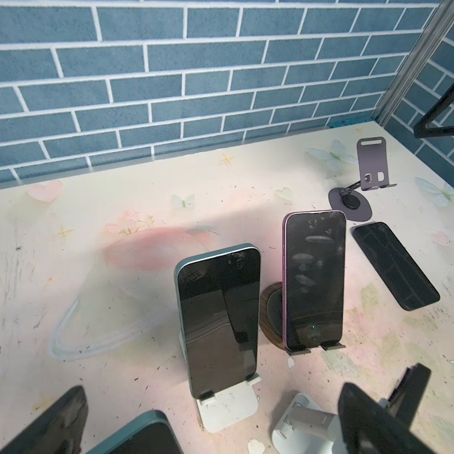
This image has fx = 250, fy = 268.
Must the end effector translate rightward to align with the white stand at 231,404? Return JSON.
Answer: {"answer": true}
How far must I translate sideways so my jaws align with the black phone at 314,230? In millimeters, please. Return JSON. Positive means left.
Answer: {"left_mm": -108}
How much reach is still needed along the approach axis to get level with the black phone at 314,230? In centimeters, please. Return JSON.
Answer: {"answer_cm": 18.1}
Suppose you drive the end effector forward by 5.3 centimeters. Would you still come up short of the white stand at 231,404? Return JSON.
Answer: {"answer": true}
